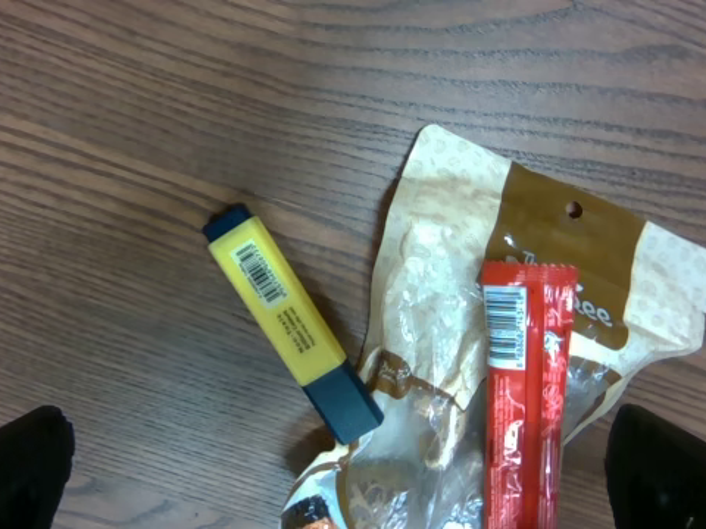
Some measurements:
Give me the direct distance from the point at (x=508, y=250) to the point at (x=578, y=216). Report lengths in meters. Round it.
0.04

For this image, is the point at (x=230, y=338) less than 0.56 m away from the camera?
Yes.

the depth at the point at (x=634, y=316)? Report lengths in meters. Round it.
0.21

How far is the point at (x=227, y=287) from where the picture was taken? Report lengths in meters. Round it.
0.22

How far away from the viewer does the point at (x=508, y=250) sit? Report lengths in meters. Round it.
0.20

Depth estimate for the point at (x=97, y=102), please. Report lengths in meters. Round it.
0.20

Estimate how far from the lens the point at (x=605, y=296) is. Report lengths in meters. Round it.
0.21

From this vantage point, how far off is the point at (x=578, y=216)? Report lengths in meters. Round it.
0.22

